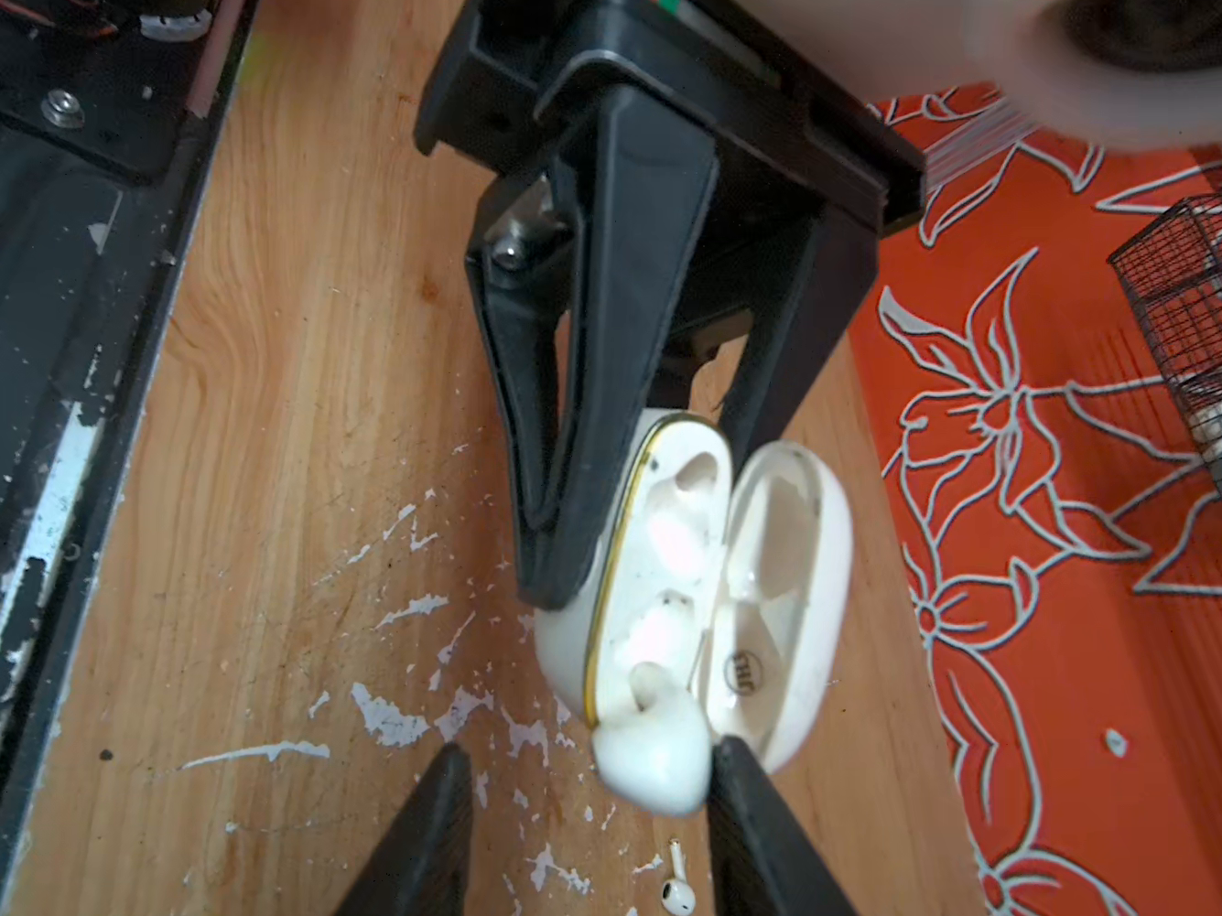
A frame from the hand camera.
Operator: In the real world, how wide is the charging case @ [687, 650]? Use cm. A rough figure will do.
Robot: 4 centimeters
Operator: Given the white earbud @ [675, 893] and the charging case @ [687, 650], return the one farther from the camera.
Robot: the white earbud
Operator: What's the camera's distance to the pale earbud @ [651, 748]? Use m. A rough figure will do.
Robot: 0.09 meters
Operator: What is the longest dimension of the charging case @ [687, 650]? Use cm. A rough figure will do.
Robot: 6 centimeters
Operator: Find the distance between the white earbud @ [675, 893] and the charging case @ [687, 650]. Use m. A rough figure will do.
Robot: 0.31 meters
